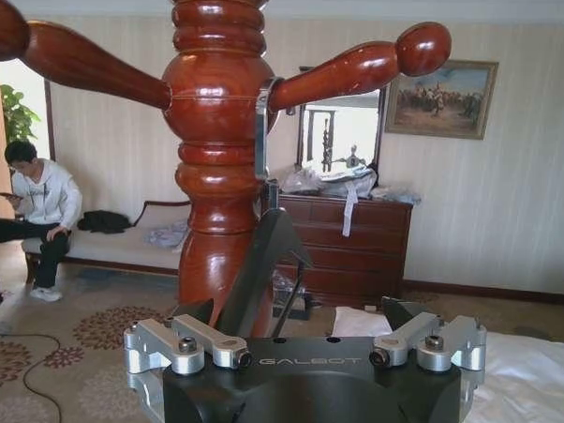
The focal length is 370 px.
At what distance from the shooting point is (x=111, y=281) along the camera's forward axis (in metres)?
3.177

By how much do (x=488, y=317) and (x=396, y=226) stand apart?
3.603ft

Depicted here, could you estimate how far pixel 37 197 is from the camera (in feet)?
9.562

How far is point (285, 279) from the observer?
3027mm

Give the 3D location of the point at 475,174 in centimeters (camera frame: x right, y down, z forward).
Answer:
(166.4, -31.4, 318.3)

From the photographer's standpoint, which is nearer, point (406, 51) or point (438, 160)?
point (406, 51)

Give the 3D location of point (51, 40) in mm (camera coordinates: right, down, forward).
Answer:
(-116, -86, 186)

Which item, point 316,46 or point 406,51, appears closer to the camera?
point 406,51

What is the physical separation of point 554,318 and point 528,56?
2136 mm

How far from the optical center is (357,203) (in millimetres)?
2858

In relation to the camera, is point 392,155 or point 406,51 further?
point 392,155

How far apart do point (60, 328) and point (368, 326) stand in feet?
6.891

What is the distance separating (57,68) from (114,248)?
9.990ft

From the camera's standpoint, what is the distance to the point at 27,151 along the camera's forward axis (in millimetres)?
2728

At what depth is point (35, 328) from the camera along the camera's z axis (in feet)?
7.822

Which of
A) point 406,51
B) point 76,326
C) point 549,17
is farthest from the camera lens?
point 549,17

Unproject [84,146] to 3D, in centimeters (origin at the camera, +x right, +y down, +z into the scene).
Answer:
(-191.2, -62.7, 356.3)

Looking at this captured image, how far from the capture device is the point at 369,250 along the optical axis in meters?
2.918

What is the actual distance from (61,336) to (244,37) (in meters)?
2.668

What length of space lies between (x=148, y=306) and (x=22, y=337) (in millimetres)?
810

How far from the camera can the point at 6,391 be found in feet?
5.964

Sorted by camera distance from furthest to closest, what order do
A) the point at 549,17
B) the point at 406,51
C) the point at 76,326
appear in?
1. the point at 549,17
2. the point at 76,326
3. the point at 406,51

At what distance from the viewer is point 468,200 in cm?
322.8
